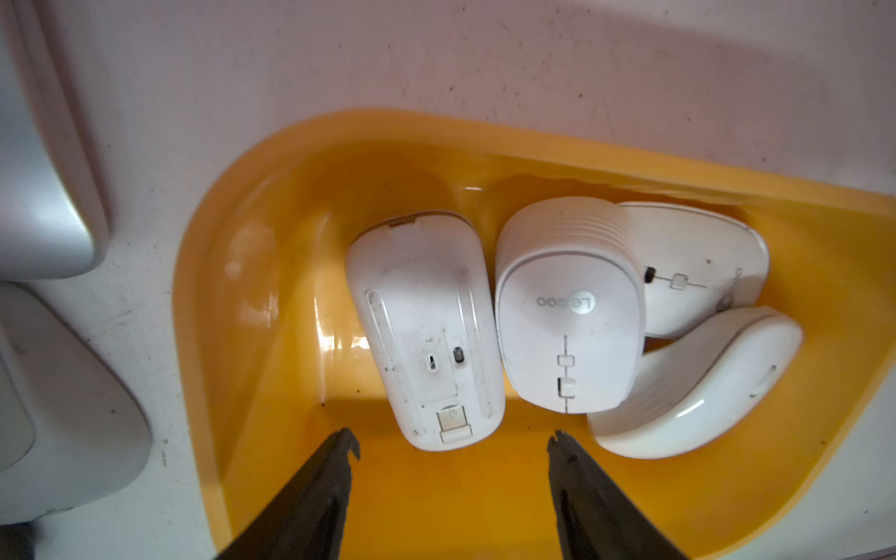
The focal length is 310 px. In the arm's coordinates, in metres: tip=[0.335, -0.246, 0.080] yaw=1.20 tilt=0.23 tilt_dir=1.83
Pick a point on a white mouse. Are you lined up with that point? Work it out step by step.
White mouse: at (704, 380)
Going straight down, the gripper lands at: (433, 375)
Offset right in the image ≈ 0.114 m
Offset up in the image ≈ -0.005 m
Image right, in the arm's axes = (cos(yaw), sin(yaw)) = (cos(1.20), sin(1.20)) = (0.362, 0.932)
Image up, in the arm's axes = (-sin(yaw), cos(yaw)) = (-0.932, 0.362)
Move = offset right × image right + offset up × image up = 0.114 × (0.362, 0.932) + (-0.005) × (-0.932, 0.362) = (0.046, 0.104) m
Target = tip + move = (0.335, -0.246) + (0.046, 0.104) = (0.381, -0.142) m
Length of the move = √(0.046² + 0.104²) = 0.114 m
Lined up (within 0.02 m)? 0.114 ≥ 0.02, so no
